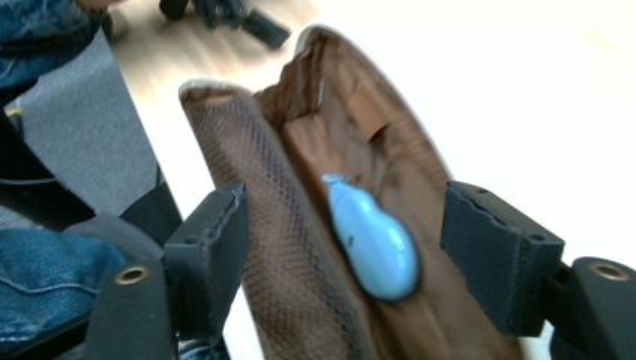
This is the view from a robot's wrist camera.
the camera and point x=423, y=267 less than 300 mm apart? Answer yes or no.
Yes.

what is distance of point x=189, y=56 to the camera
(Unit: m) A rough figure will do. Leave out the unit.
0.32

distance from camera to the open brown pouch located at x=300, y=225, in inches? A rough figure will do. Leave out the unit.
7

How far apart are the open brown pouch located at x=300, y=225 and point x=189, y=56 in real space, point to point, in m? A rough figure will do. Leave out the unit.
0.24

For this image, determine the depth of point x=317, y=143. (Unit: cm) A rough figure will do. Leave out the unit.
25

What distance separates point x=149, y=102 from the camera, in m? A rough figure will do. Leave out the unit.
0.31

